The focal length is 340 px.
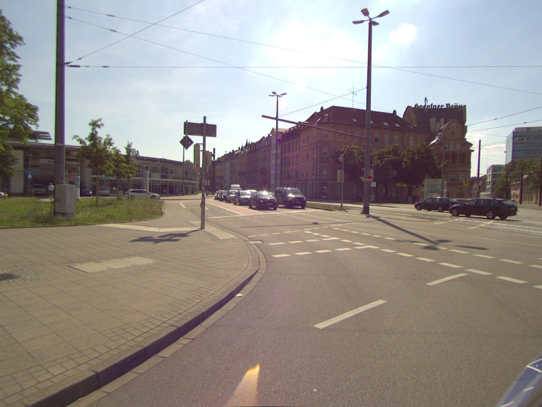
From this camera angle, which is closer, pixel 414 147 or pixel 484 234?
pixel 484 234

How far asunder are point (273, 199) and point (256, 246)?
17.8m

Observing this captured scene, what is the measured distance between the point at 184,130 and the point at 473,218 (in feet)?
63.5

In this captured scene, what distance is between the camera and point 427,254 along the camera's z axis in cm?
856

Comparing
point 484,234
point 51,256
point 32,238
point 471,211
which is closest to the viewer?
point 51,256

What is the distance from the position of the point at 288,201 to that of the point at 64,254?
23.2 m

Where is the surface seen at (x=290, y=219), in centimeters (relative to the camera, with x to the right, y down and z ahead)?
(107, 87, 1889)

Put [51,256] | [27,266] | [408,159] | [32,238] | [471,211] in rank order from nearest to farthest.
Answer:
[27,266] < [51,256] < [32,238] < [471,211] < [408,159]

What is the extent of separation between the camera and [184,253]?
808 cm

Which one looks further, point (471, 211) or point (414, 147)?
point (414, 147)

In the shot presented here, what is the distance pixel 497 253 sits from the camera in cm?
892

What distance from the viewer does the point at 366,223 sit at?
56.5ft

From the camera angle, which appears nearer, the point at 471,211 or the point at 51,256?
the point at 51,256

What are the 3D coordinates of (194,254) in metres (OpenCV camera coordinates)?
(-1.83, 1.17, 8.08)

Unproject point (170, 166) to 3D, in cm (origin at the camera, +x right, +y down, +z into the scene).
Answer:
(-2140, -772, 7151)

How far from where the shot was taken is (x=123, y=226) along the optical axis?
12.8 metres

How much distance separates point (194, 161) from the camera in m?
14.0

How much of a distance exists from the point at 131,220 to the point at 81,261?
801cm

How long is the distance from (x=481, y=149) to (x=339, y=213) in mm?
59656

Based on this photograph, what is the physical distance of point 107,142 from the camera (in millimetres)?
21259

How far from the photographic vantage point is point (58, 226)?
1180cm

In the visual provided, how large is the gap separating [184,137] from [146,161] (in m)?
54.1

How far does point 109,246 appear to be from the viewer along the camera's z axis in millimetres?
8681
